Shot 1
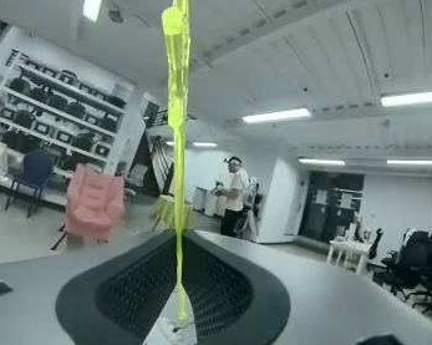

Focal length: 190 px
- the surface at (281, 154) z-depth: 5.0 meters
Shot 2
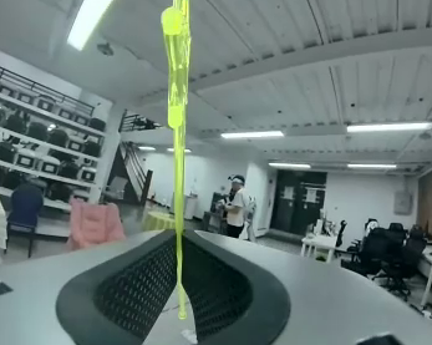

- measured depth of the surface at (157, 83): 2.8 meters
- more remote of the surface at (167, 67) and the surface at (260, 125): The surface at (260, 125)
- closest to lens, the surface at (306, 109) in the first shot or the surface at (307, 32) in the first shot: The surface at (307, 32) in the first shot
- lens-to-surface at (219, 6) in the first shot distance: 1.6 meters
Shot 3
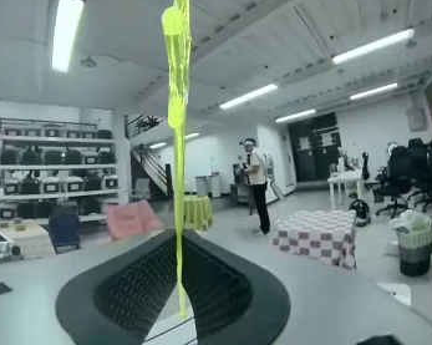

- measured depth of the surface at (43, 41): 1.2 meters
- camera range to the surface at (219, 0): 1.5 meters
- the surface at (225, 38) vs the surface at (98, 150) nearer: The surface at (225, 38)
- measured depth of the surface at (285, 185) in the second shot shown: 6.6 meters
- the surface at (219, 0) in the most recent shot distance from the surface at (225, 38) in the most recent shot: 0.5 meters
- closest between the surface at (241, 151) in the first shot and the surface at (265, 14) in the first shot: The surface at (265, 14) in the first shot
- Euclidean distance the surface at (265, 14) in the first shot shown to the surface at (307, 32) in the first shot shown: 0.5 meters
